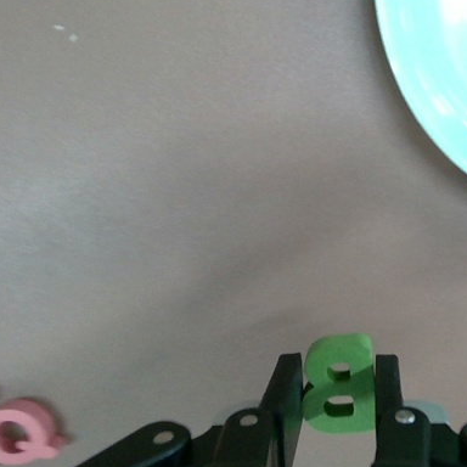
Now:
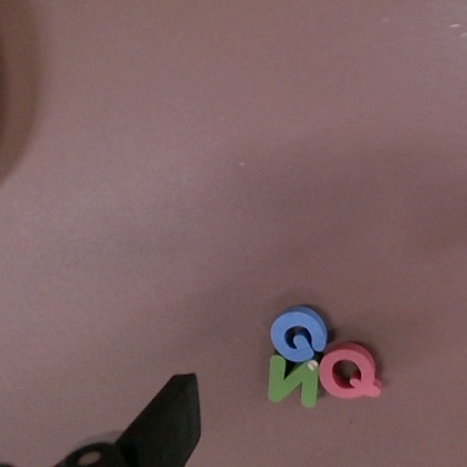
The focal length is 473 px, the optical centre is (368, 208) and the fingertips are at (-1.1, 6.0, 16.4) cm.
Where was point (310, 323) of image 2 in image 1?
out of view
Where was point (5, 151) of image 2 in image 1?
out of view
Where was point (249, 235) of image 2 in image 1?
out of view
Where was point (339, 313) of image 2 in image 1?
out of view
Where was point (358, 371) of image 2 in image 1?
[26, 433]
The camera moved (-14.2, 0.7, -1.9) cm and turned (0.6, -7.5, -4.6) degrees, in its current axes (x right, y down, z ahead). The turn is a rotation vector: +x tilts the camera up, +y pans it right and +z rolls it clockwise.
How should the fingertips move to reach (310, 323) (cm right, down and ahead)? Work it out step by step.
Match in image 1: out of view, so can't triangulate
Depth by eye ≈ 27.0 cm
Right of the camera = (x − centre x) × depth ÷ focal length = (310 − 368) × 27.0 ÷ 473 = -3.3 cm
Down from the camera = (y − centre y) × depth ÷ focal length = (323 − 208) × 27.0 ÷ 473 = 6.6 cm
Offset = (right, down, depth) − fingertips = (-3.3, 6.6, 27.0) − (-1.1, 6.0, 16.4) = (-2.2, 0.6, 10.6) cm
Between the fingers? no
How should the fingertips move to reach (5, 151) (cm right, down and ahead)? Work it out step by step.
Match in image 1: out of view, so can't triangulate
Depth by eye ≈ 27.2 cm
Right of the camera ≈ -21.2 cm
Down from the camera ≈ -3.3 cm
Offset = (right, down, depth) − fingertips = (-21.2, -3.3, 27.2) − (-1.1, 6.0, 16.4) = (-20.1, -9.3, 10.8) cm
Between the fingers? no
